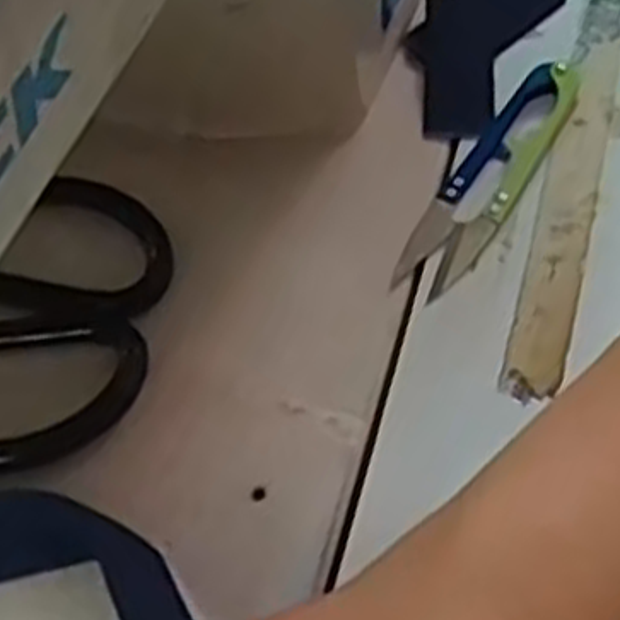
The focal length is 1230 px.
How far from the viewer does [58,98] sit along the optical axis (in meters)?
0.218

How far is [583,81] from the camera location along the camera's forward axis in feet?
1.386

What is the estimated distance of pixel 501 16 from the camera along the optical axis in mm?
443

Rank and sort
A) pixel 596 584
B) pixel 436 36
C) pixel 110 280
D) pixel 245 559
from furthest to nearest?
1. pixel 436 36
2. pixel 110 280
3. pixel 245 559
4. pixel 596 584

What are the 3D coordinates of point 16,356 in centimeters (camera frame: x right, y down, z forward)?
(-8.6, 1.3, 38.0)

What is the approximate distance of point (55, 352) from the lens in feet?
1.235

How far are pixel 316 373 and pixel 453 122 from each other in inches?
4.24

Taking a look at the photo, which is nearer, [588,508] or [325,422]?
[588,508]

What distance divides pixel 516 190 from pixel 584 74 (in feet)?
0.189

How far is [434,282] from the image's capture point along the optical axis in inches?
15.28

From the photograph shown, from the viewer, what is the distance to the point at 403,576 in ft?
0.922

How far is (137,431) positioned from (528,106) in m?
0.171

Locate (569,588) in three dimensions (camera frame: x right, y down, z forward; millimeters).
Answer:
(57, 61, 272)

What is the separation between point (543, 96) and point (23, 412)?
199 mm

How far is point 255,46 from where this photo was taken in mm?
362

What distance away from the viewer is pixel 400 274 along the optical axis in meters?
0.391

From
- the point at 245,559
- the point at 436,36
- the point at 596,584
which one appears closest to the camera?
the point at 596,584

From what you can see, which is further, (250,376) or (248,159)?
(248,159)

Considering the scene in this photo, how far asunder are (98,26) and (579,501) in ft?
0.492

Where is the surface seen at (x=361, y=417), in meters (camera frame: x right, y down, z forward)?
(0.015, 0.031, 0.365)

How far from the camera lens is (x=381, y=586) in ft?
0.920
